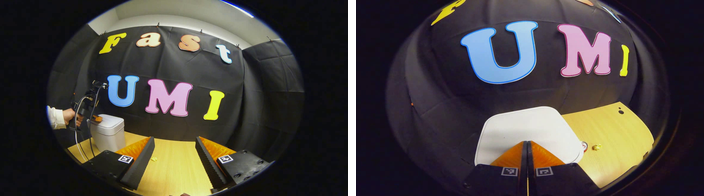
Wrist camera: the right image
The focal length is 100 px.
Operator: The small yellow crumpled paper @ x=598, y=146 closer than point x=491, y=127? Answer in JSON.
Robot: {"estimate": false}
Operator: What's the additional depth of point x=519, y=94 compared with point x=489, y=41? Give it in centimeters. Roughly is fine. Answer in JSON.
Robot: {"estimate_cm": 19}
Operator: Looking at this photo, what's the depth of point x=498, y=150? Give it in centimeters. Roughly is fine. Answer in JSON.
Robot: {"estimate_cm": 16}
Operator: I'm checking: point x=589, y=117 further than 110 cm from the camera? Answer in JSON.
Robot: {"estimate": false}
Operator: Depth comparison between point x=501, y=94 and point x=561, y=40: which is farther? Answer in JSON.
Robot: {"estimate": "point x=501, y=94"}
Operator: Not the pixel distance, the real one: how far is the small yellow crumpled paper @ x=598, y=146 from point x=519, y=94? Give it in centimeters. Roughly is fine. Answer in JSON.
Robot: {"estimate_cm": 53}
